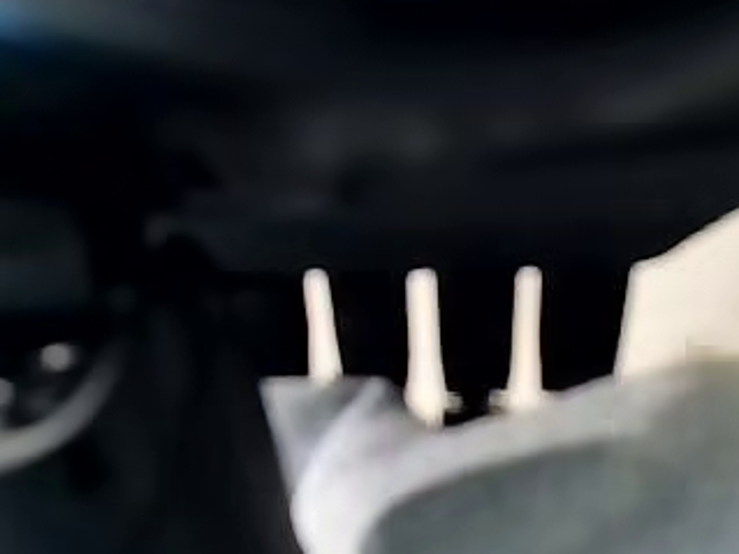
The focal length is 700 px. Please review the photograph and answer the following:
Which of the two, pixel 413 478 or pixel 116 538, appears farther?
pixel 413 478

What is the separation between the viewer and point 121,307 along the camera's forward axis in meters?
0.065

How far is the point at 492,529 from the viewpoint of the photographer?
106 millimetres

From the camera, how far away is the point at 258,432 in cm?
8.0

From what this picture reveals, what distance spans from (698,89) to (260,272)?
0.047 m

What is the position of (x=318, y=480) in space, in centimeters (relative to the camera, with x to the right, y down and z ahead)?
(-0.9, 3.6, 12.2)

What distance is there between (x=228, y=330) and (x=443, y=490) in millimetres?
55

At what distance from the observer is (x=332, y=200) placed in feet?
0.219

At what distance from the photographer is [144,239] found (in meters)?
0.069

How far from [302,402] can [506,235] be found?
6.3cm

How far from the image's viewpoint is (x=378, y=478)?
4.64 inches

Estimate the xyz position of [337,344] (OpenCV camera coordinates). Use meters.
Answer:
(-0.006, 0.012, 0.122)

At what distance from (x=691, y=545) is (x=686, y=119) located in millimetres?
72

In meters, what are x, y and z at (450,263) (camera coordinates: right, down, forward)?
(0.009, -0.001, 0.078)

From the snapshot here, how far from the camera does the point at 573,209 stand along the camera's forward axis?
0.069 meters

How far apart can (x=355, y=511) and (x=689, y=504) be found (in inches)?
2.19

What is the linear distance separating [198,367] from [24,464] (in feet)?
0.057

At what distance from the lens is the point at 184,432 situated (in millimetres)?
68

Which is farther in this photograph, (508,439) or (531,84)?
(508,439)

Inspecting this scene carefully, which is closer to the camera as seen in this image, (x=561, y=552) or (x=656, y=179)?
(x=656, y=179)

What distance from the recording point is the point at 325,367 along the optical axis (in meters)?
0.130
